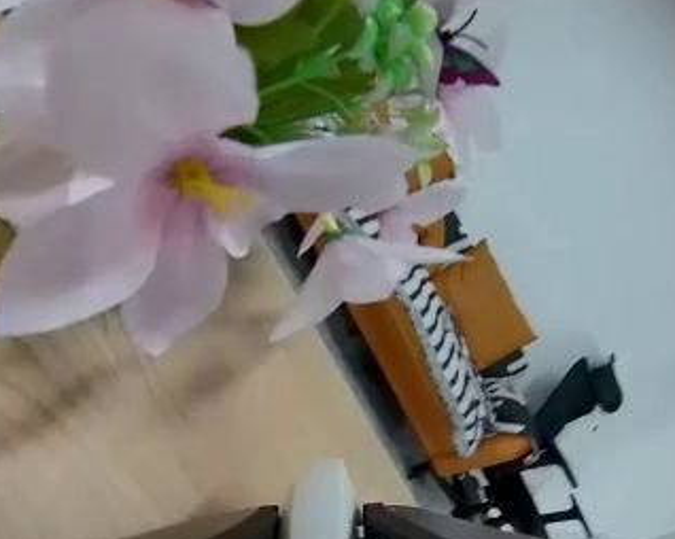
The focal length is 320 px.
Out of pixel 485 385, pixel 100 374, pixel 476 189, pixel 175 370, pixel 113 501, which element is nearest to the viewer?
pixel 113 501

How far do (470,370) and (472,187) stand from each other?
0.88 metres

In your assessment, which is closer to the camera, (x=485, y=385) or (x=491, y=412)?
(x=491, y=412)

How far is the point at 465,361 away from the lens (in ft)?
3.99

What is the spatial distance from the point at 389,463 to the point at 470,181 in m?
1.55

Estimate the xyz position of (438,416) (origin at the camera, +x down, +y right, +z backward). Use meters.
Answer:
(0.499, 0.360, -1.011)

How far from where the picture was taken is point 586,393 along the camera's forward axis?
1.26 m

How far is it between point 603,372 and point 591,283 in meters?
0.43

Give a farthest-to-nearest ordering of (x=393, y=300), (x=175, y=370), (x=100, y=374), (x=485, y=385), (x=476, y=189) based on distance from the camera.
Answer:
(x=476, y=189), (x=485, y=385), (x=393, y=300), (x=175, y=370), (x=100, y=374)

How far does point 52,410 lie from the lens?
8.3 centimetres

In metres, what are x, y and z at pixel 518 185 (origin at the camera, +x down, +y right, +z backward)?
(-0.430, 0.854, -1.468)

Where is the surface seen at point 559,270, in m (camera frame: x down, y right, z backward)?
(-0.041, 1.062, -1.411)

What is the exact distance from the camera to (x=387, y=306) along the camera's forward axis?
3.439 ft

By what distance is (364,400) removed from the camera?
1188 millimetres

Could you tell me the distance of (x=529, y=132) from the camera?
4.699 ft

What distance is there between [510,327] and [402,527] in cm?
152.6

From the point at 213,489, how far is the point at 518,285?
1.66 meters

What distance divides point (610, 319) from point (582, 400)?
0.42 meters

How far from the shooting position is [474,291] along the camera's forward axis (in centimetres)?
137.8

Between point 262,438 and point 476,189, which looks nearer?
point 262,438

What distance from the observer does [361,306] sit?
1101 mm

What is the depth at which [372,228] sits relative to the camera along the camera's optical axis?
1109 millimetres

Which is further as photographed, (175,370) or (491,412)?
(491,412)
